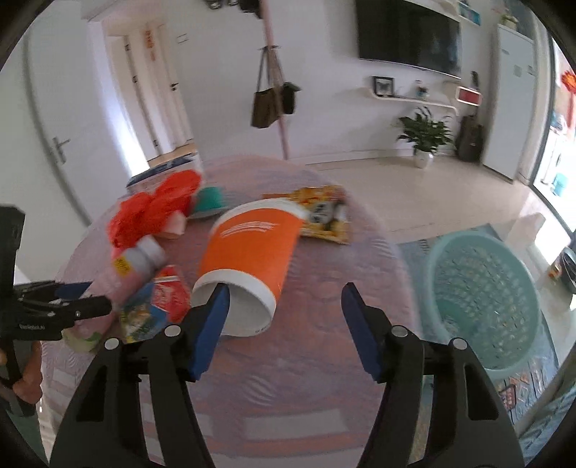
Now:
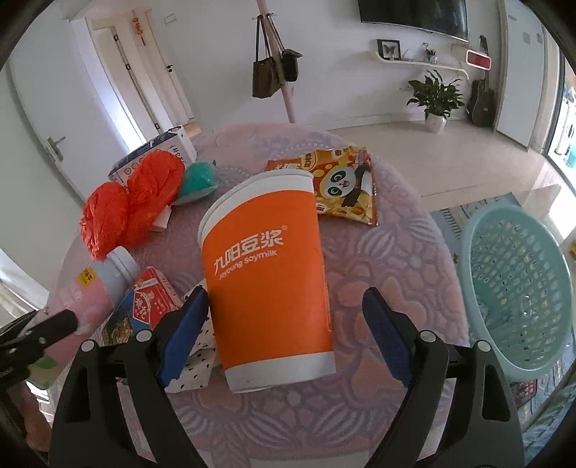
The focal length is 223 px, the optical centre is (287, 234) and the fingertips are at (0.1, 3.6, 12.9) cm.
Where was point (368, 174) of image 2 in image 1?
[342, 206]
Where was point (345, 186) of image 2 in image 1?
[324, 215]
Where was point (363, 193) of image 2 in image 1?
[337, 221]
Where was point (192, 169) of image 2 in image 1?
[206, 191]
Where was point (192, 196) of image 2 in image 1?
[204, 213]
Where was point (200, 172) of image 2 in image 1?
[212, 194]
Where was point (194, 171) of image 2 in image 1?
[207, 193]
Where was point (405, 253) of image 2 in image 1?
[368, 263]
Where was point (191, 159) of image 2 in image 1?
[202, 182]
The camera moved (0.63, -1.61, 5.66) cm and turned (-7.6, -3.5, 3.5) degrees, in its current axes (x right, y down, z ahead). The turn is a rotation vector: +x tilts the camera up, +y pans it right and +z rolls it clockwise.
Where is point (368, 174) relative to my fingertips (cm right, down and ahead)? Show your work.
Match in image 1: (342, 206)
Lens distortion: too large to triangulate
Estimated depth ≈ 17.6 cm
Right of the camera ≈ 6.9 cm
Down from the camera ≈ -5.1 cm
From the fingertips = (right, down, depth) − fingertips = (6.9, -5.1, 17.6) − (0.1, 3.6, 12.9) = (6.8, -8.7, 4.7) cm
Between the fingers? no
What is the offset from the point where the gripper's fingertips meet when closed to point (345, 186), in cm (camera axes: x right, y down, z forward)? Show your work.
Match in image 1: (324, 215)
Lens distortion: small
Without the rotation = (324, 215) rotated by (7.6, 3.5, -3.5) degrees = (337, 182)
Parallax in x = 337 − 345 = -8 px, too small to triangulate
Estimated depth ≈ 17.6 cm
Right of the camera ≈ 4.7 cm
Down from the camera ≈ -3.9 cm
From the fingertips = (right, down, depth) − fingertips = (4.7, -3.9, 17.6) − (0.1, 3.6, 12.9) = (4.6, -7.5, 4.7) cm
Between the fingers? no
